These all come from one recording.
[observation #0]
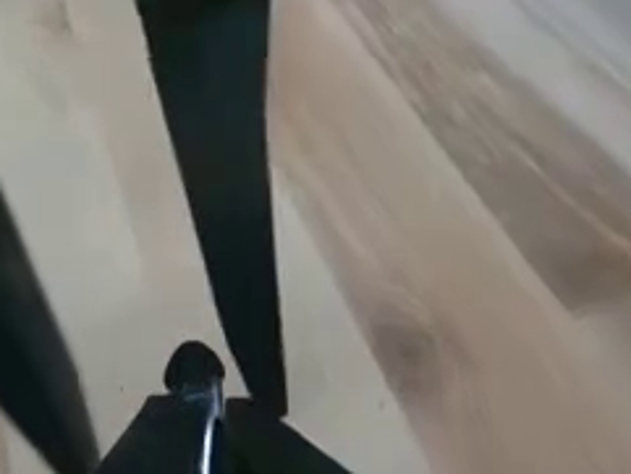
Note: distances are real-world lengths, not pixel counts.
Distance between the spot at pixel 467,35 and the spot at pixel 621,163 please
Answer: 6.8 cm
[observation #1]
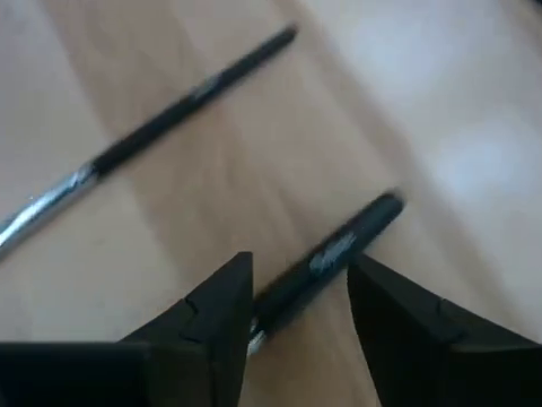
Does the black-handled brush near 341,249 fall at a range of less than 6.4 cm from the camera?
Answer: no
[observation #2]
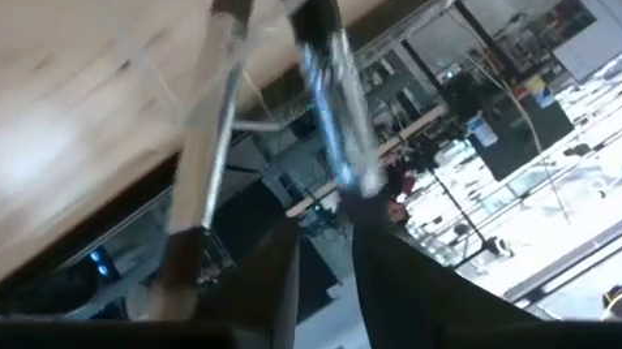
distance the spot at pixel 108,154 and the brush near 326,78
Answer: 21.1 cm
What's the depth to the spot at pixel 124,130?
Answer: 23.9 cm
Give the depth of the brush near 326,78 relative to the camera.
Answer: 8.7 cm
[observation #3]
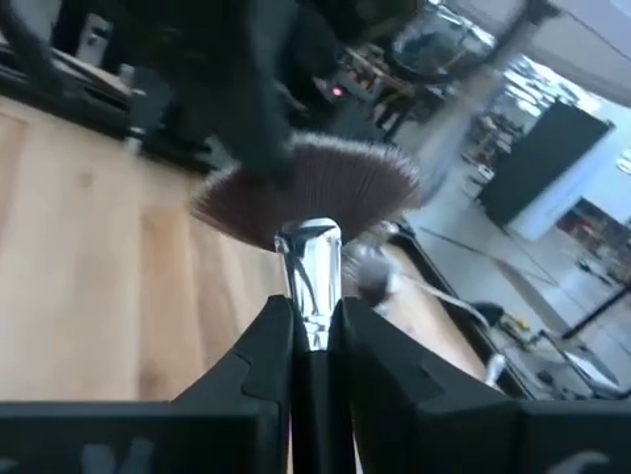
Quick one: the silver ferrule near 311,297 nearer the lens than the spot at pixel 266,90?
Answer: yes
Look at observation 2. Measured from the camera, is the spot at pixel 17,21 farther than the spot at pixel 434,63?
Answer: no
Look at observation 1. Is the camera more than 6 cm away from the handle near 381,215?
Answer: yes
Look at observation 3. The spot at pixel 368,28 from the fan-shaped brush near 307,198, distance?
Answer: 12.5 cm
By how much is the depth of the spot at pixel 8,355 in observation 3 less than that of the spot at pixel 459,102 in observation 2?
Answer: 296.0 cm
